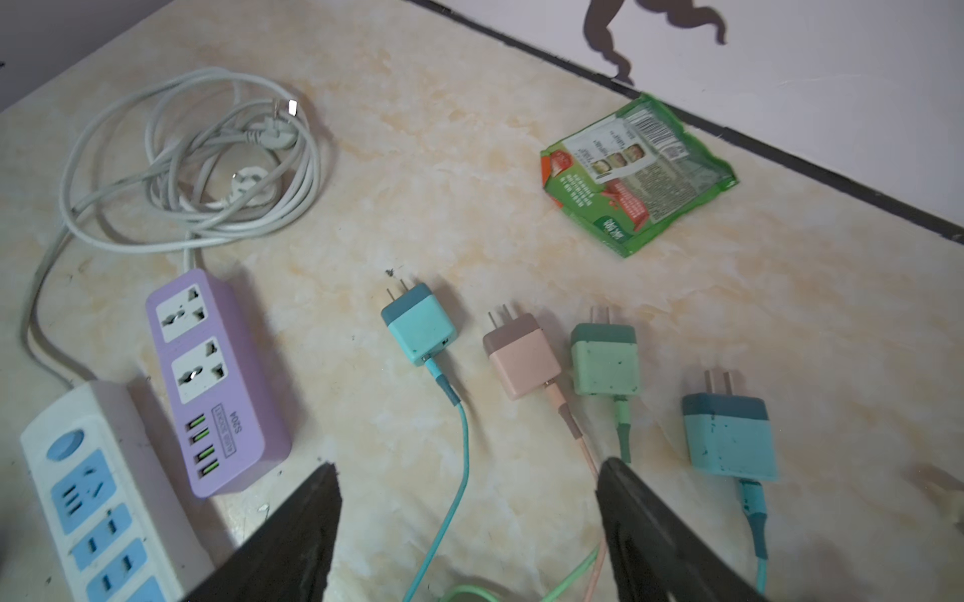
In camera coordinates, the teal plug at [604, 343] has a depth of 0.232 meters.
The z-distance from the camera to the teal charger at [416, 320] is 0.249 meters.
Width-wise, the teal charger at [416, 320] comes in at 0.039 meters.
